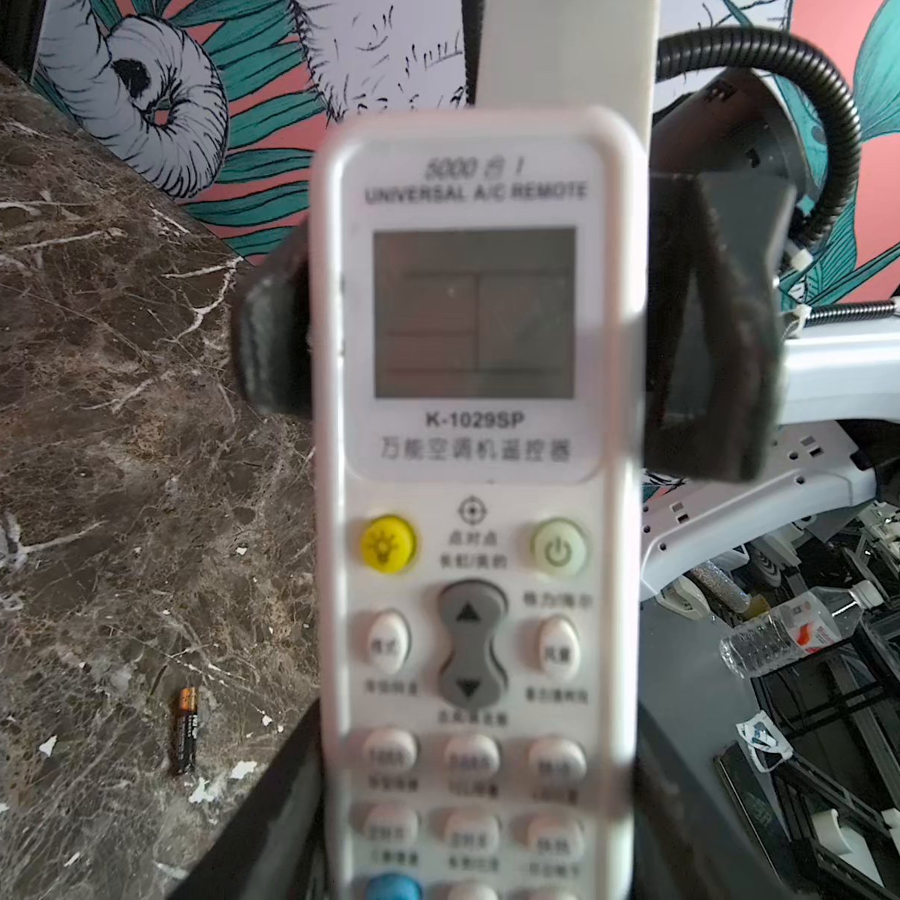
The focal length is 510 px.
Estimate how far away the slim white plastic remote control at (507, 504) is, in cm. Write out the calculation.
Real size ~ 4.5 cm
Edge pixels: (317, 504), (638, 504)
Size in the image = 638 - 317 = 321 px
Distance from the camera = focal length * real size / size in the image = 510 * 4.5 / 321 = 7.1 cm
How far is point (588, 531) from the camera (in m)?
0.071
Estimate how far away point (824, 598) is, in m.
0.751
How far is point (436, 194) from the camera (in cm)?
6.8
